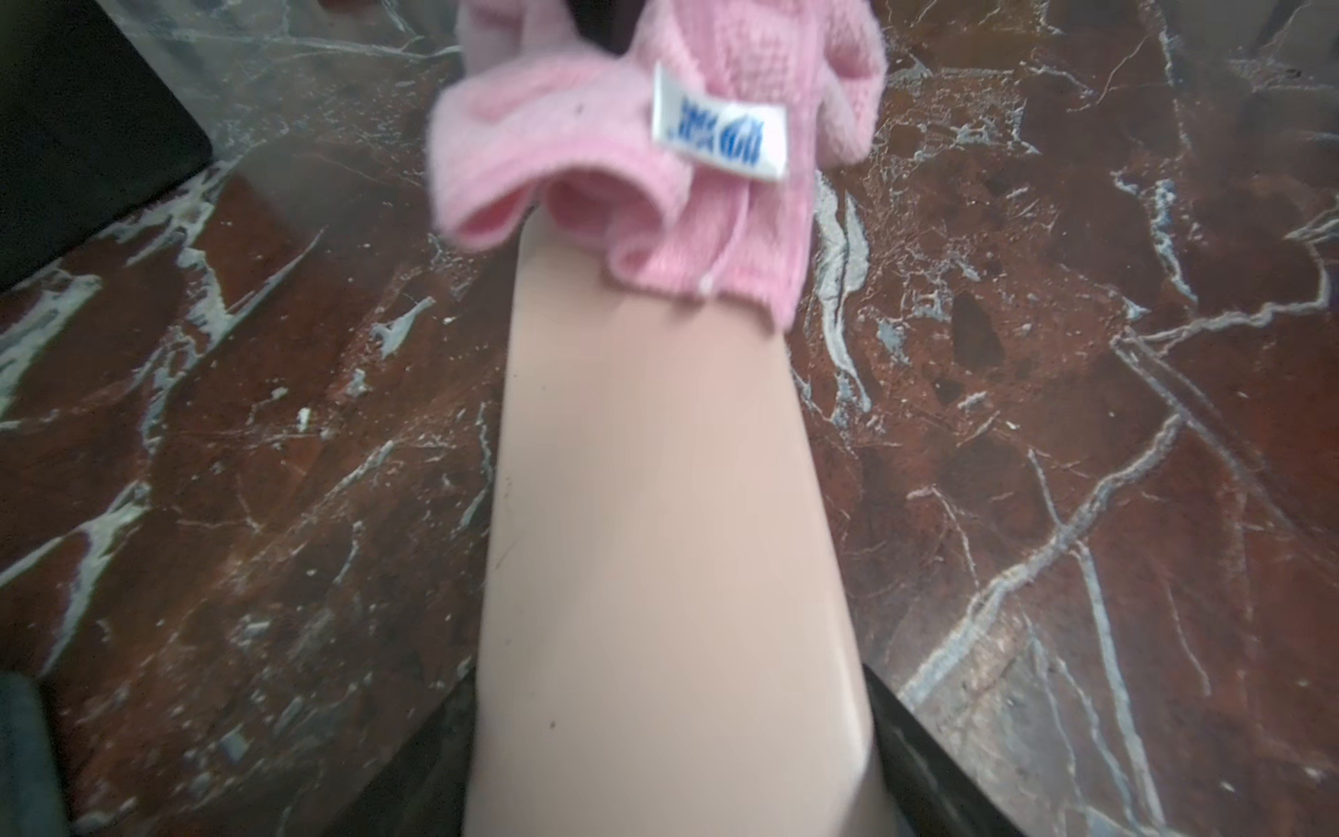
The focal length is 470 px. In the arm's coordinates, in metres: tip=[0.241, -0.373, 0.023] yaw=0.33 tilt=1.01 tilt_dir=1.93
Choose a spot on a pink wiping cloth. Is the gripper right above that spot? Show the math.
Pink wiping cloth: at (541, 129)
Spot straight below the gripper: (669, 681)
Gap right in the picture ≈ -0.020 m
Gap up in the picture ≈ 0.080 m
Picture right, in the arm's axes = (cos(yaw), sin(yaw)) = (cos(0.33), sin(0.33)) = (0.946, 0.324)
Picture up, in the arm's axes = (-sin(yaw), cos(yaw)) = (-0.324, 0.946)
Move = gap right · picture right + gap up · picture up = -0.020 · (0.946, 0.324) + 0.080 · (-0.324, 0.946) = (-0.045, 0.069) m
Target = tip + move = (0.241, -0.373) + (-0.045, 0.069) = (0.196, -0.304) m
Length of the move = √((-0.045)² + 0.069²) = 0.082 m
Lined up (within 0.02 m)? 0.082 ≥ 0.02, so no
